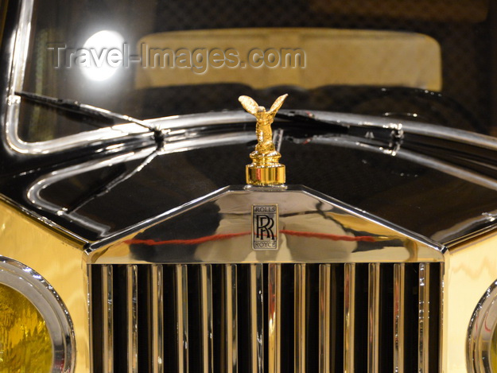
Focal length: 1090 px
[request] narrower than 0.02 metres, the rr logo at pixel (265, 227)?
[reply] No
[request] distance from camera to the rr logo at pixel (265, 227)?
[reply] 1.67 metres
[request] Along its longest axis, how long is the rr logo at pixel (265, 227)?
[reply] 0.07 metres
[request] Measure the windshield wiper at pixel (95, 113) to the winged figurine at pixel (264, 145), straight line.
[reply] 0.47 metres
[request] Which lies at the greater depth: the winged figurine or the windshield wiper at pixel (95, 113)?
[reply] The windshield wiper
